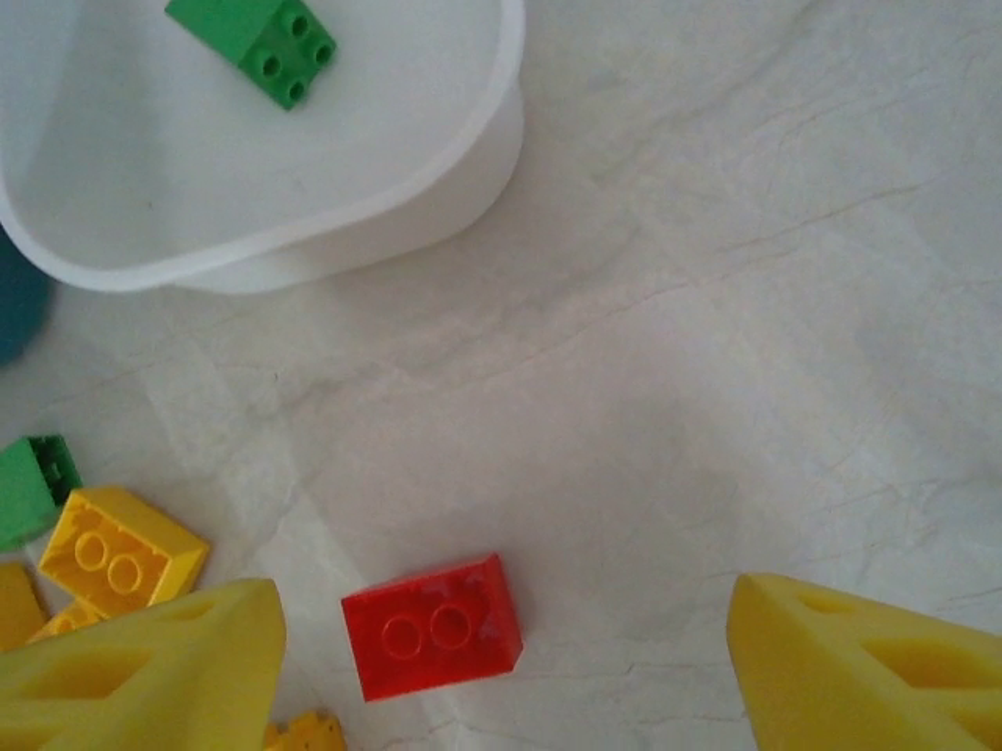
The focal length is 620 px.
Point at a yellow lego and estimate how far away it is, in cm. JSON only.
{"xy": [116, 551], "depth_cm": 21.1}
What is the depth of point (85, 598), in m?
0.21
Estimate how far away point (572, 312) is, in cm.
20.3
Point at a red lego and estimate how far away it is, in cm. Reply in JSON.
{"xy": [431, 626], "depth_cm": 18.3}
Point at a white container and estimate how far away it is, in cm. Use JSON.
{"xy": [470, 149], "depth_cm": 14.8}
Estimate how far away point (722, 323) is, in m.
0.19
